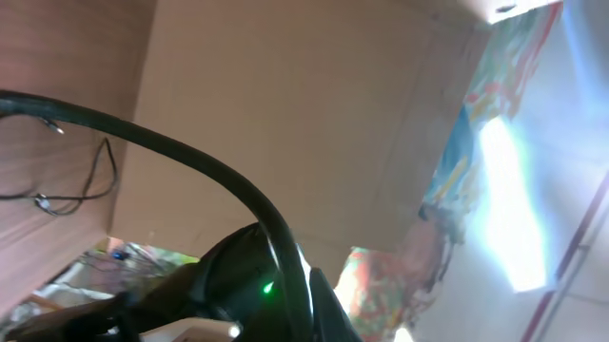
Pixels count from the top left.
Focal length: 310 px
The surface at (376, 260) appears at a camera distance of 2.53 m.
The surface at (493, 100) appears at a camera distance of 2.30 m.
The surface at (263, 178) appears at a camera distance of 0.81 m.
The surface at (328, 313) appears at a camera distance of 0.06 m.
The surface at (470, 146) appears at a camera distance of 2.36 m.
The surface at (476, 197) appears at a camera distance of 2.45 m.
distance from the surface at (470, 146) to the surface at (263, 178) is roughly 2.09 m
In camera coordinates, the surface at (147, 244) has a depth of 0.84 m.
